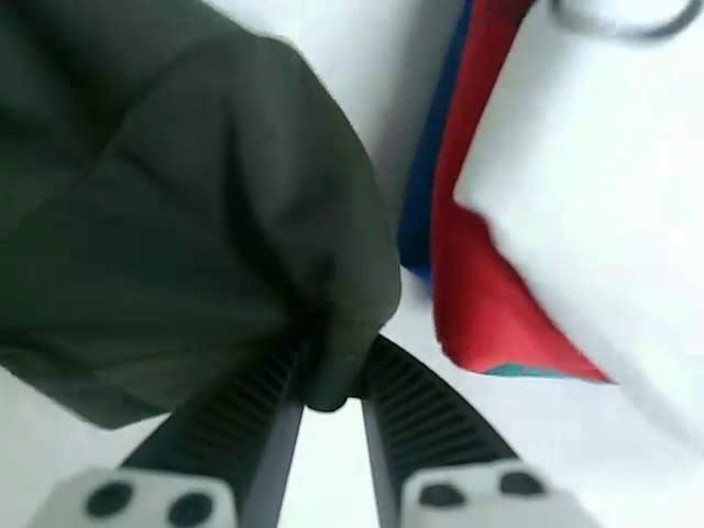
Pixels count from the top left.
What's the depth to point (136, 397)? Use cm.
15.1 centimeters
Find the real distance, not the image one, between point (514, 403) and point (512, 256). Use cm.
9.0 centimeters
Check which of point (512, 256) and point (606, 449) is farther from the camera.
Point (606, 449)
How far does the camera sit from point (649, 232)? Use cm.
8.9 centimeters
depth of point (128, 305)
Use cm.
14.7 centimeters
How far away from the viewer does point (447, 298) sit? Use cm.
11.5 centimeters
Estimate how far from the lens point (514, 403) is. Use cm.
17.0 centimeters
